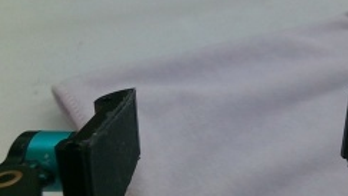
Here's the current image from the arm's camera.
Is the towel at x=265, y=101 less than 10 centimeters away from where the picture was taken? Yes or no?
No

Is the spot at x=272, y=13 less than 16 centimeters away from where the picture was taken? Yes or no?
No

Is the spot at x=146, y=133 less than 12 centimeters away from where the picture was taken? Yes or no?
No

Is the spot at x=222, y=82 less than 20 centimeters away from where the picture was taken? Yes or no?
No

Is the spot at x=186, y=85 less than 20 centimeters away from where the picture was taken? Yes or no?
No

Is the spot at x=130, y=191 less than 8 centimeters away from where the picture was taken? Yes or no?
No

